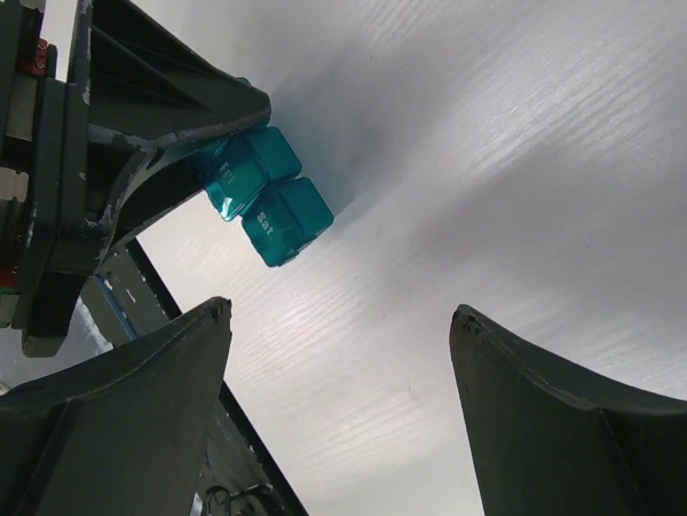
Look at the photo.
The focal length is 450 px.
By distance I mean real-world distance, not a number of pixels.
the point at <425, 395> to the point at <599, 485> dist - 0.17 m
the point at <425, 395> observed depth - 0.23 m
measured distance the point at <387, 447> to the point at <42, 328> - 0.18 m
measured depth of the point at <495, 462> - 0.10 m
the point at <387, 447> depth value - 0.25 m
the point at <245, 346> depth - 0.30 m
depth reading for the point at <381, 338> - 0.23 m
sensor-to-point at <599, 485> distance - 0.06 m
